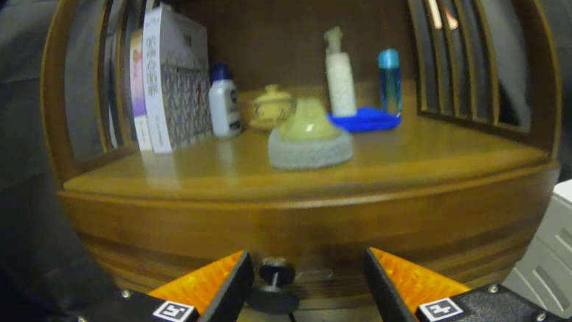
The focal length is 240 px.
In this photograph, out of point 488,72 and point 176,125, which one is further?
point 176,125

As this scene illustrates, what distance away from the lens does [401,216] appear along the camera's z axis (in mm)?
139

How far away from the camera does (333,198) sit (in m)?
0.14

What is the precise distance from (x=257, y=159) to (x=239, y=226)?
0.10 metres

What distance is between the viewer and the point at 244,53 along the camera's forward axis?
450 mm

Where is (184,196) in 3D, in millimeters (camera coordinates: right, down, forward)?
(-76, 30, 167)

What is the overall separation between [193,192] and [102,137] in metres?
0.23

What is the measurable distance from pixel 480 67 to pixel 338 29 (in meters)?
0.24

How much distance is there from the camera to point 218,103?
0.35 m

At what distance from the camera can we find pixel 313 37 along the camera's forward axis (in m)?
0.43

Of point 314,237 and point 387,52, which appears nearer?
point 314,237

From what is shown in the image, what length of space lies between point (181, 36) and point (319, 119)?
0.973 feet

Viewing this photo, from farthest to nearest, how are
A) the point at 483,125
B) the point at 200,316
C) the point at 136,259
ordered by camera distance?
1. the point at 483,125
2. the point at 136,259
3. the point at 200,316

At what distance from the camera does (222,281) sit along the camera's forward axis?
108 millimetres

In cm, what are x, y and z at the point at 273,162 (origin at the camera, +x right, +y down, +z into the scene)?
(-1.1, 0.2, 21.1)

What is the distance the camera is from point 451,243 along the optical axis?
0.467 feet

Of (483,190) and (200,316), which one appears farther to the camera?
(483,190)

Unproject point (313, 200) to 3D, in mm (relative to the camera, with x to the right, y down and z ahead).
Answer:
(16, 28, 145)

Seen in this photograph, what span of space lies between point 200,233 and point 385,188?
5.21 inches

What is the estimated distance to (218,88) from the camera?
348 millimetres

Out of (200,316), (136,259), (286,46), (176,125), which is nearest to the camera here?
(200,316)

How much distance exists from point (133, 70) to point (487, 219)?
0.50 m

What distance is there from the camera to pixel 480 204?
0.13 metres
